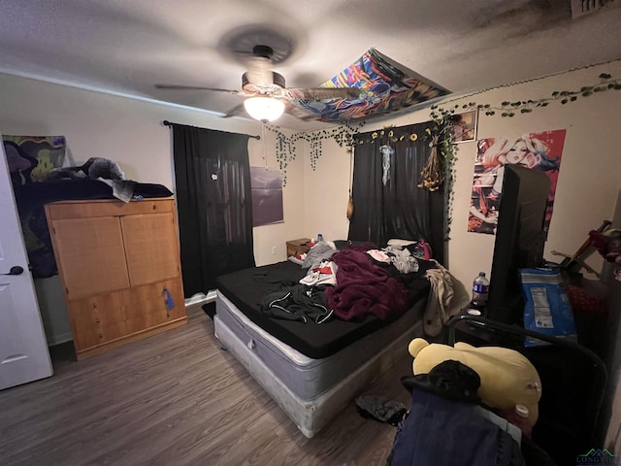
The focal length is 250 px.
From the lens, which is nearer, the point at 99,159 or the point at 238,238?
the point at 99,159

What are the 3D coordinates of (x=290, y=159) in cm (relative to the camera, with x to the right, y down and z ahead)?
(-32, -118, 400)

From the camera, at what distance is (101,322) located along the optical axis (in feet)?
7.37

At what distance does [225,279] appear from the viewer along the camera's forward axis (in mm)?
2424

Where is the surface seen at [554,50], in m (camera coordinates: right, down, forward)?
(1.64, -1.22, 1.67)

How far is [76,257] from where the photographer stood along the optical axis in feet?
6.88

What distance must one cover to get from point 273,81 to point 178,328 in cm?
257

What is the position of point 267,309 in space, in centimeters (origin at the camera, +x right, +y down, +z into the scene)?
(-32, 56, 184)

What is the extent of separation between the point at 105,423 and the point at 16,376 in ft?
3.09

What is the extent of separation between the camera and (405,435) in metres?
0.71

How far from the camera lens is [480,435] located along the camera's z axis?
63 cm

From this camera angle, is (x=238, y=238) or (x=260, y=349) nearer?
(x=260, y=349)

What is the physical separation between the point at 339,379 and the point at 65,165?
9.91 feet

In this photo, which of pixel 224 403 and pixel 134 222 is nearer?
pixel 224 403

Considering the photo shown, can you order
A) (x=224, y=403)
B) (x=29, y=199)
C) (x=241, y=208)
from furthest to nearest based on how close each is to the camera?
(x=241, y=208), (x=29, y=199), (x=224, y=403)

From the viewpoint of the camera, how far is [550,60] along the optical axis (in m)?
1.79

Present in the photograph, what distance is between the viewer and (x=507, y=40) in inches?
61.2

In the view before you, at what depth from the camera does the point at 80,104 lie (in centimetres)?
234

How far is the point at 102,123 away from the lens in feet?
8.10

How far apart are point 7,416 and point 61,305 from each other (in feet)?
3.32

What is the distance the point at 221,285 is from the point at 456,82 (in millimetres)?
2776

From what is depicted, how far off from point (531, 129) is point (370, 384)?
2.53m

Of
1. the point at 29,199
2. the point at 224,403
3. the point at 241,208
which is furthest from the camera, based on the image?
the point at 241,208
